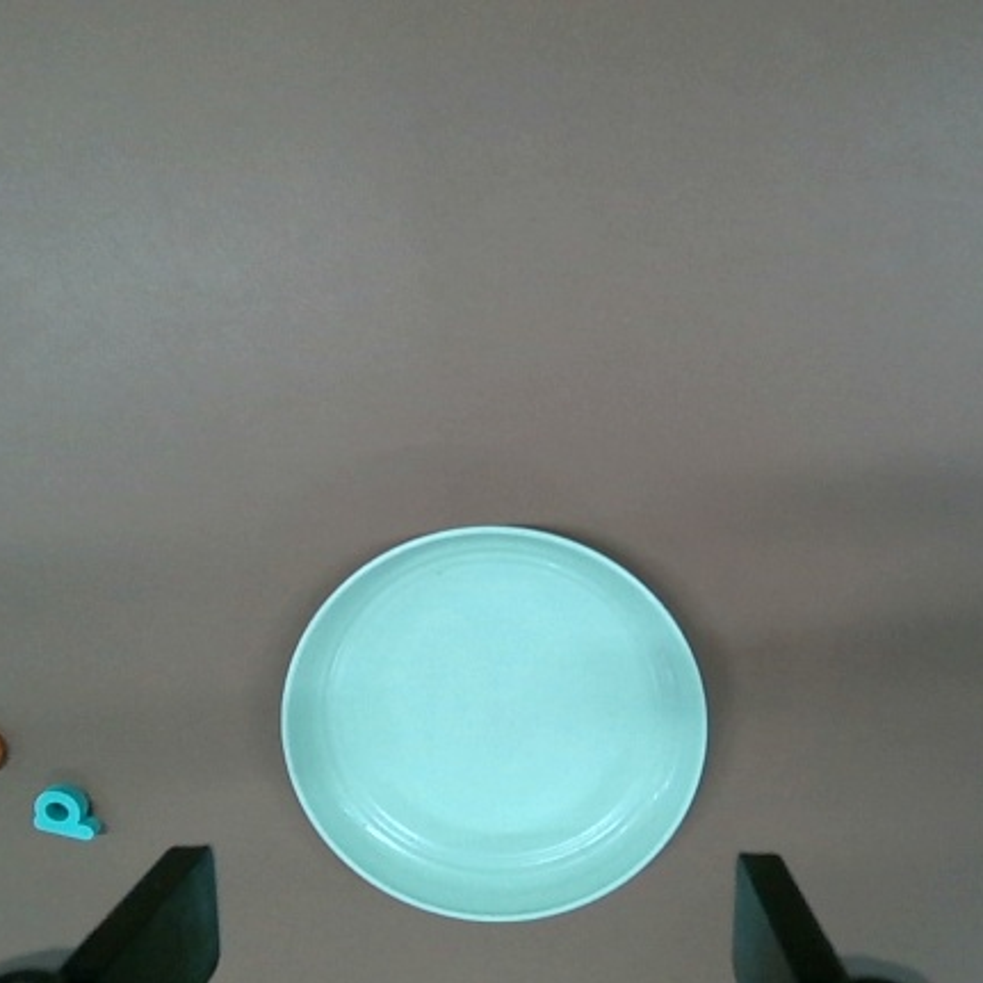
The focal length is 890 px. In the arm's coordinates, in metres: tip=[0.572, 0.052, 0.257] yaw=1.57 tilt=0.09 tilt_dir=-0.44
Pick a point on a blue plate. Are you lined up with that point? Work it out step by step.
Blue plate: pixel (498, 719)
Going straight down, the gripper lands at: (533, 571)
Offset right in the picture ≈ -0.018 m
Offset up in the picture ≈ -0.075 m
Picture right, in the arm's axes = (cos(yaw), sin(yaw)) = (cos(1.57), sin(1.57)) = (0.001, 1.000)
Picture up, in the arm's axes = (-sin(yaw), cos(yaw)) = (-1.000, 0.001)
Move = offset right * picture right + offset up * picture up = -0.018 * (0.001, 1.000) + (-0.075) * (-1.000, 0.001) = (0.075, -0.018) m
Goal = tip + move = (0.572, 0.052) + (0.075, -0.018) = (0.647, 0.034) m
Distance to move = sqrt(0.075^2 + (-0.018)^2) = 0.077 m
Lined up (within 0.02 m)? 0.077 >= 0.02, so no
